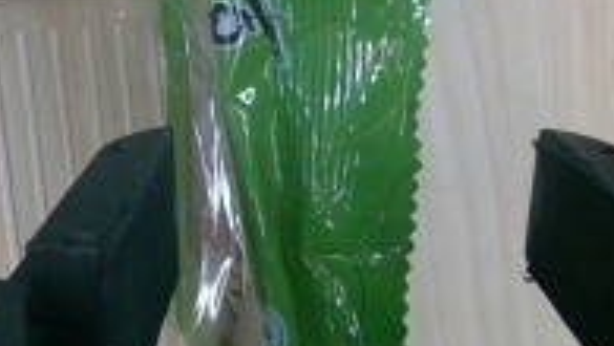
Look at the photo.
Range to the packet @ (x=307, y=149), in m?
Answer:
0.10 metres.
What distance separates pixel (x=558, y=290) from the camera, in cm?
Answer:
10 centimetres.
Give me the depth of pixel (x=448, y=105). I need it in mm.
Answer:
256 millimetres.
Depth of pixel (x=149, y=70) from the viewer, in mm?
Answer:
229 millimetres.
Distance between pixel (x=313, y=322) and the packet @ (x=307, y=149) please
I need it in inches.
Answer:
1 inch.
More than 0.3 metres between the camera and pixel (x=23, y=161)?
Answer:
No.
